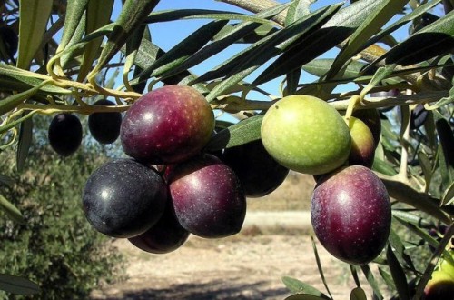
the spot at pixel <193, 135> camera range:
25.4 cm.
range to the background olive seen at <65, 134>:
42.2 cm.
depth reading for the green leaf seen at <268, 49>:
27.3 cm.
